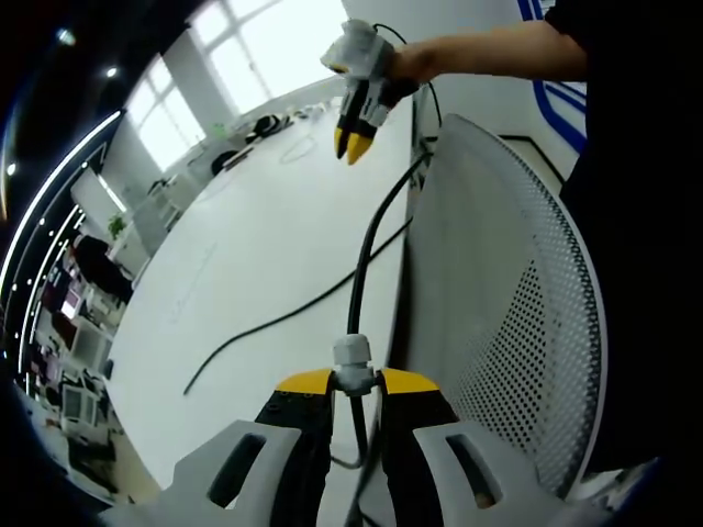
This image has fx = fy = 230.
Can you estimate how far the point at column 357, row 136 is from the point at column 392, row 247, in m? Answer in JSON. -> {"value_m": 0.202}
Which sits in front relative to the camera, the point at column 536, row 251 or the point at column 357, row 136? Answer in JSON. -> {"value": "point at column 536, row 251"}
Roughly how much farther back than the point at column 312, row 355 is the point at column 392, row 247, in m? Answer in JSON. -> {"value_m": 0.079}
